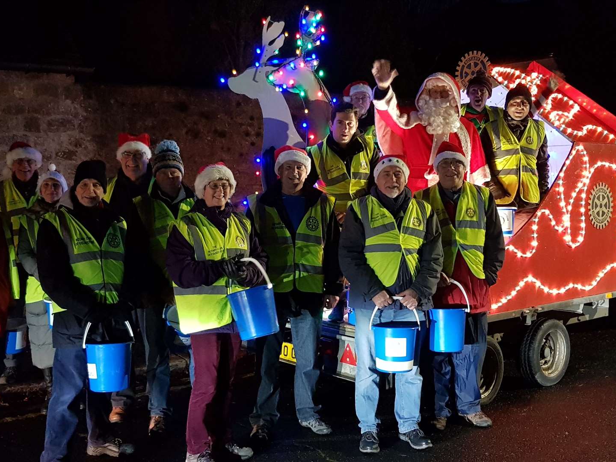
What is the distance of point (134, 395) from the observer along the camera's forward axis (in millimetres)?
5860

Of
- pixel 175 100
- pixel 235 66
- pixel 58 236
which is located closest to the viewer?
pixel 58 236

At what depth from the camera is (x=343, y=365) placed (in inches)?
215

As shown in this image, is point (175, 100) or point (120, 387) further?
point (175, 100)

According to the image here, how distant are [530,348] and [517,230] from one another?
1.20 meters

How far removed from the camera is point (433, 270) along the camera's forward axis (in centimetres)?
502

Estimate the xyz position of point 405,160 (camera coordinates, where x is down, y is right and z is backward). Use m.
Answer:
(-0.61, 0.85, -5.94)

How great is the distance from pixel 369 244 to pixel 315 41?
3778mm

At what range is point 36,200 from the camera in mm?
6067

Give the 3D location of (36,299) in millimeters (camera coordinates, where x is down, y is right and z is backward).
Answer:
(572, -2279, -5612)

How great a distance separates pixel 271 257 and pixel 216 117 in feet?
21.2

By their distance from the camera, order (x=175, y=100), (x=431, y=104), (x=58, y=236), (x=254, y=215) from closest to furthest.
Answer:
(x=58, y=236)
(x=254, y=215)
(x=431, y=104)
(x=175, y=100)

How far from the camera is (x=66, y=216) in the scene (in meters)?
4.43

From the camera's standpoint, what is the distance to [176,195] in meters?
5.63

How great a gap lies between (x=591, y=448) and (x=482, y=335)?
1122 mm

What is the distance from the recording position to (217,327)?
15.0 ft

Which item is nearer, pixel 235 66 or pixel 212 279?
pixel 212 279

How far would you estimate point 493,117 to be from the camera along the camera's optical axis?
22.5 ft

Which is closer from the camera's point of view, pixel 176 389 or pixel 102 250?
pixel 102 250

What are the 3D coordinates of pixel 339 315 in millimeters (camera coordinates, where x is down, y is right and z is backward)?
(712, 268, -5727)

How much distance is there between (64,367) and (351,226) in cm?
221

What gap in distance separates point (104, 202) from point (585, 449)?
4.02 meters

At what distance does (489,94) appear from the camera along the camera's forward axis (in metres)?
7.02
